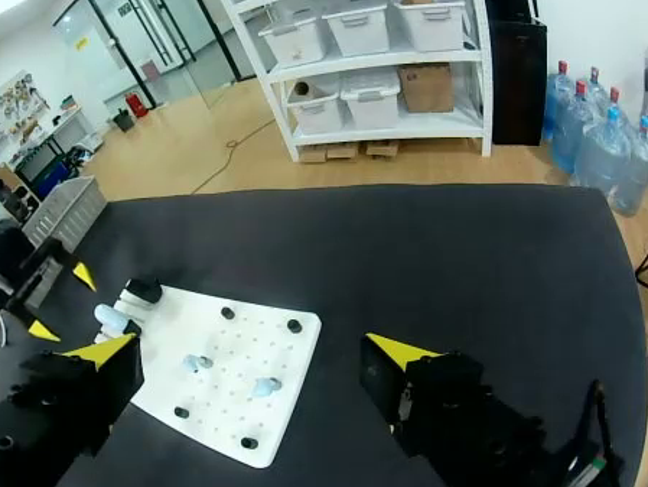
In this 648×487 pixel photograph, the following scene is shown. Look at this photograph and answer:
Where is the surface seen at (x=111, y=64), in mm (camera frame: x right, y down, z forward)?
(-2846, -2565, 2965)

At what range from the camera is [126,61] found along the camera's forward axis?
2941 mm

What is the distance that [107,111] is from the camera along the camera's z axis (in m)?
3.548

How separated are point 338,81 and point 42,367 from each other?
5.653ft

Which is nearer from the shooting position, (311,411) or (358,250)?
(311,411)

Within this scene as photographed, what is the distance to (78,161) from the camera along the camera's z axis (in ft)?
9.612

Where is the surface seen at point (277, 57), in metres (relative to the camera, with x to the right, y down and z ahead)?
(-0.193, -0.939, 1.325)

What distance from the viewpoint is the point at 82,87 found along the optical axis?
3.029 metres

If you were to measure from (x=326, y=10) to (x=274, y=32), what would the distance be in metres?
0.297

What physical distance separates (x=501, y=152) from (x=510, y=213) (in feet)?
4.772

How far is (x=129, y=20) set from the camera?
251.1 centimetres

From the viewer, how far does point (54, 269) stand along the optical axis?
45.0 centimetres

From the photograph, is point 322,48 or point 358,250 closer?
point 358,250

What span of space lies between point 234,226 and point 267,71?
1323 millimetres

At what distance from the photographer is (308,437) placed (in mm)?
225

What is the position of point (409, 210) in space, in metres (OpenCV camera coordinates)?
(0.104, -0.039, 0.361)

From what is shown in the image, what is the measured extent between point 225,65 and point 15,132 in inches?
116.15

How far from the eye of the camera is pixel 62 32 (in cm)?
235.7

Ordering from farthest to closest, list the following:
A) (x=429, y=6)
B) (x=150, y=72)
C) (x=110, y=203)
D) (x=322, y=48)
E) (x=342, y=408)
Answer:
1. (x=150, y=72)
2. (x=322, y=48)
3. (x=429, y=6)
4. (x=110, y=203)
5. (x=342, y=408)

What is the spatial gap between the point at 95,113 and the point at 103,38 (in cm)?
123.2

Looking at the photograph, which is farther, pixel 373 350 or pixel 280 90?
pixel 280 90

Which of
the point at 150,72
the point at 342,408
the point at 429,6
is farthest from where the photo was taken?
the point at 150,72

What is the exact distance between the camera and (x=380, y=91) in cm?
135.1
